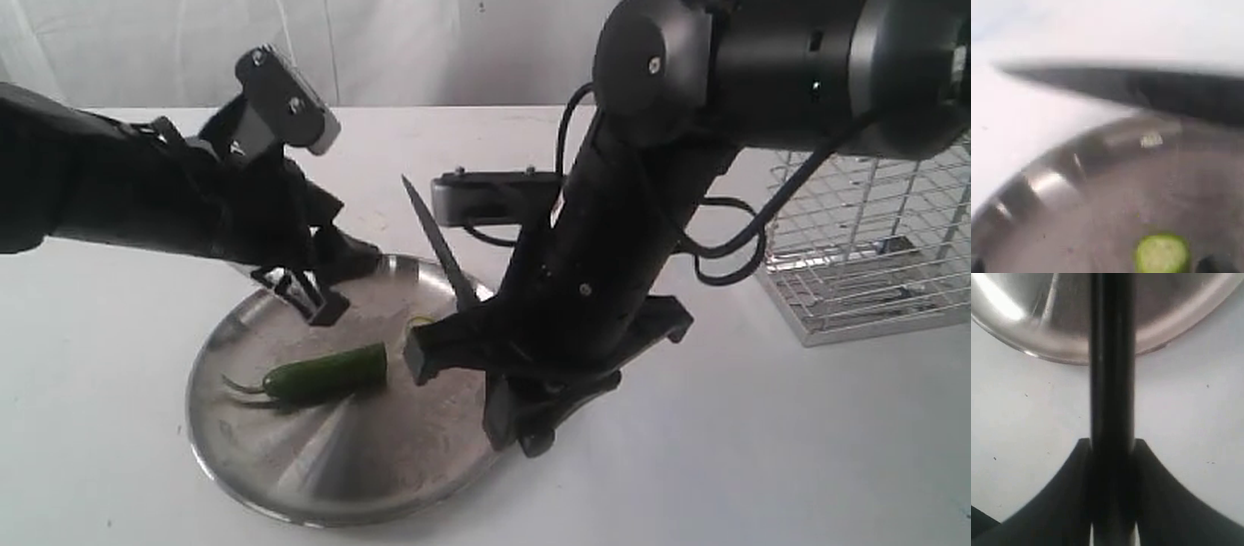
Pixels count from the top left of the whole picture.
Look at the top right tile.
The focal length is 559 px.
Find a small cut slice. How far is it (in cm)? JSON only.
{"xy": [1159, 260], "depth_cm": 24.3}
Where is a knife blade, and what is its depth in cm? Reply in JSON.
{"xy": [1233, 100], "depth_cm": 28.2}
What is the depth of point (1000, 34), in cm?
33.9
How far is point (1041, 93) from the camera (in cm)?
31.1
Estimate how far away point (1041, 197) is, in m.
0.28
